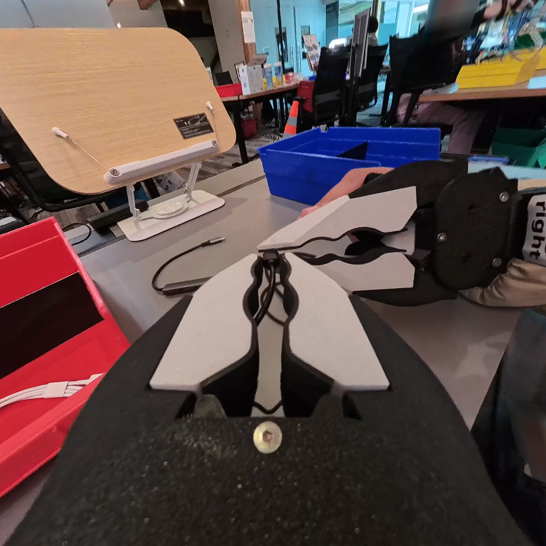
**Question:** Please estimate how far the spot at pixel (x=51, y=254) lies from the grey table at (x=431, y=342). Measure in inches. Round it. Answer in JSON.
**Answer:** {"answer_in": 20}

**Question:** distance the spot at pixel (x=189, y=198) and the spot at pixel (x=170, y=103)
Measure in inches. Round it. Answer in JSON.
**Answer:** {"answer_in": 8}

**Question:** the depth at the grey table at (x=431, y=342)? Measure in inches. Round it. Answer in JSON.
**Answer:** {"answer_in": 9}

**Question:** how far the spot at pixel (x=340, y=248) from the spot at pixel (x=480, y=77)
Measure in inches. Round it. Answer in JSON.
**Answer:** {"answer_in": 68}

